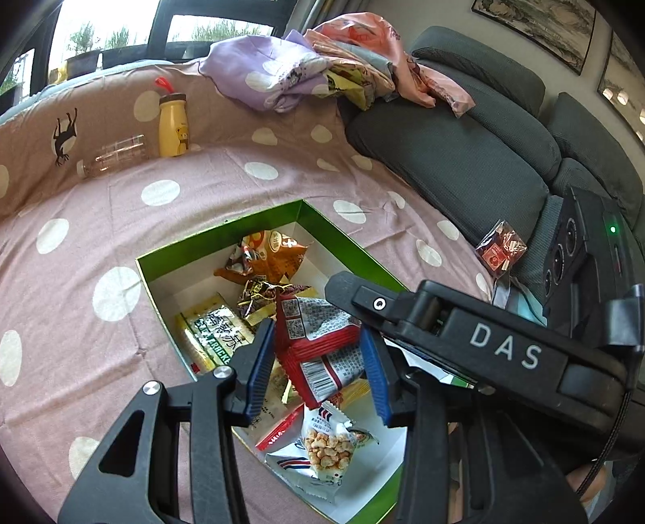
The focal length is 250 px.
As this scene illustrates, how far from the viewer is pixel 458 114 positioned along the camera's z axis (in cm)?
55.5

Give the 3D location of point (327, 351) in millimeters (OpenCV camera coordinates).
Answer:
(2, 44, 119)

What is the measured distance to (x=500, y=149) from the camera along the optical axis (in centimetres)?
56.2

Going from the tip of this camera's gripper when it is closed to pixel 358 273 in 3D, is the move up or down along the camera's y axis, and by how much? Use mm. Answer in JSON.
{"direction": "up", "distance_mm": 23}

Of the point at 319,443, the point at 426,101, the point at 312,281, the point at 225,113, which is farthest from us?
the point at 426,101

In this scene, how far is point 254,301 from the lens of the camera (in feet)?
0.636

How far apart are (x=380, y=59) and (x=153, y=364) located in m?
0.819

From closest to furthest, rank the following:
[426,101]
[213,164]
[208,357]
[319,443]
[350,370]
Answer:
1. [350,370]
2. [319,443]
3. [208,357]
4. [213,164]
5. [426,101]

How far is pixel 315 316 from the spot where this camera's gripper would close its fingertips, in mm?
8

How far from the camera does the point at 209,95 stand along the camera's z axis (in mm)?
409

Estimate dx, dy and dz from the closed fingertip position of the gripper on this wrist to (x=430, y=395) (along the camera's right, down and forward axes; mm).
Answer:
(32, 5, -69)

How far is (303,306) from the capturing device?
0.130 m

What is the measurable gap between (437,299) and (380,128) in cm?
77.3

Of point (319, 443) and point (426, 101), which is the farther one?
point (426, 101)

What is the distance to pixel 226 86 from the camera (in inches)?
16.13

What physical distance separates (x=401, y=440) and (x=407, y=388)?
0.631 ft

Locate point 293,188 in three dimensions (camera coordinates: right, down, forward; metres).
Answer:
(-0.055, -0.140, 0.440)

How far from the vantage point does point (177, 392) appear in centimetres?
6.4

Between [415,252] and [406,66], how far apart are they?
0.584m

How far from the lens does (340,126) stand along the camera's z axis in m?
0.704

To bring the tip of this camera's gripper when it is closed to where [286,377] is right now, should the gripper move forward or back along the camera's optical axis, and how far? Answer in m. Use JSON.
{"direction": "forward", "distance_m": 0.062}

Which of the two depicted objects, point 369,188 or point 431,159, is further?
point 431,159

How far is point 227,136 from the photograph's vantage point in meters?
0.502

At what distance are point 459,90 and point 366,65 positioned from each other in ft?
0.990

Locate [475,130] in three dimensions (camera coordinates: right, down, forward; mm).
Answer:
(473, -414, 581)

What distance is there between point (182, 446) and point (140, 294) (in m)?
0.162

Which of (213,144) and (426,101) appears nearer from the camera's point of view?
(213,144)
